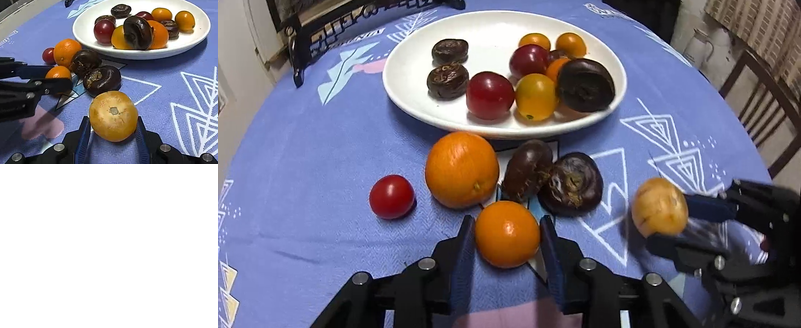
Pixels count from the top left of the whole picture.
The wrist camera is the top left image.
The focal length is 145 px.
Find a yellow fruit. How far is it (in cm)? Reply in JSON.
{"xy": [113, 115], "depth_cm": 10.9}
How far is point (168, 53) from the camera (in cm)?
16.6
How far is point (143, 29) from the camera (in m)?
0.147
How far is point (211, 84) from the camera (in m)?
0.151
